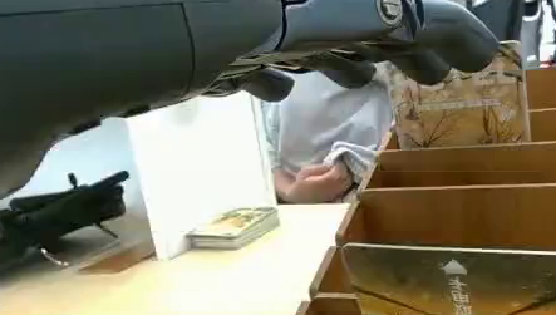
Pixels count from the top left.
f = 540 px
- Which is the more faraway one, the surface at (513, 102) or the surface at (162, 165)?
= surface at (162, 165)
- Find the depth of the surface at (392, 203). (Unit: cm) Just the number.
= 17.7
- Not the pixel distance, the real one: how far is the surface at (513, 102) from the surface at (149, 176)? (Unit: cm) Just the number.
= 34.9
